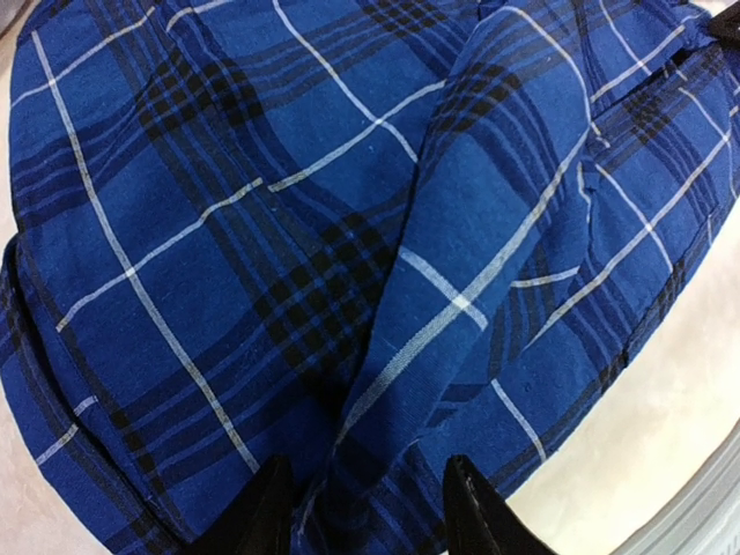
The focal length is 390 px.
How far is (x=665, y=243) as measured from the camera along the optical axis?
0.576 feet

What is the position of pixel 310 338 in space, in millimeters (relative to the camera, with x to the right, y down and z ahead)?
(-19, 23, 134)

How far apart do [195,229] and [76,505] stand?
129 mm

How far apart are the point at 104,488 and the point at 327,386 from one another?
4.04 inches

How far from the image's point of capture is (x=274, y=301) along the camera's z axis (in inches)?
5.41

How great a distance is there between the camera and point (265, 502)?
0.226 feet

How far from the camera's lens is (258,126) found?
163mm

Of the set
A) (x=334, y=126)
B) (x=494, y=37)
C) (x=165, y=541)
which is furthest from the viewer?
(x=334, y=126)

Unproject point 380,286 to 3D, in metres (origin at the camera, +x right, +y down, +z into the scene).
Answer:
(0.005, 0.006, 0.141)

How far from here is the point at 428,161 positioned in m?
0.13

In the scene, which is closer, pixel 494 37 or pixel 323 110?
pixel 494 37

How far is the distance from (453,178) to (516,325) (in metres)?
0.07

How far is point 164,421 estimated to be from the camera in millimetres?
129

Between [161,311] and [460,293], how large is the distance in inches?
4.29

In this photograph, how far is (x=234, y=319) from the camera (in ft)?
0.46

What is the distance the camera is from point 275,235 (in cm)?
14.5

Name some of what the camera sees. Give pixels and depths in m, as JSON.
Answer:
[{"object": "shirt", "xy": [347, 231], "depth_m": 0.145}]

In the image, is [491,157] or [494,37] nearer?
[491,157]
